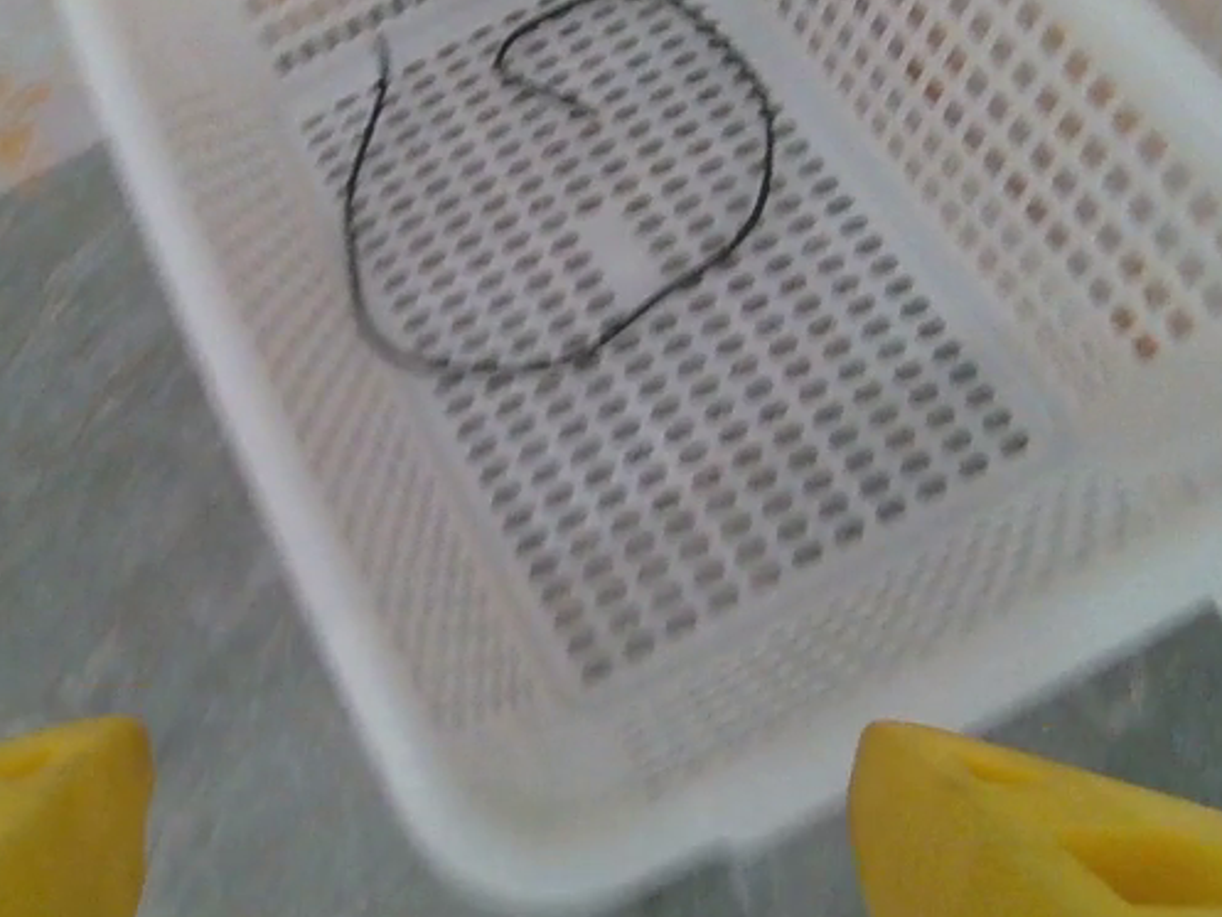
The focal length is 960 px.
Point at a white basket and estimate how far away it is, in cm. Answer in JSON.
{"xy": [888, 475], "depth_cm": 32.1}
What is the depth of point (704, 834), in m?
0.206
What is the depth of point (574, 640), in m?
0.319
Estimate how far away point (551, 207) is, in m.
0.370
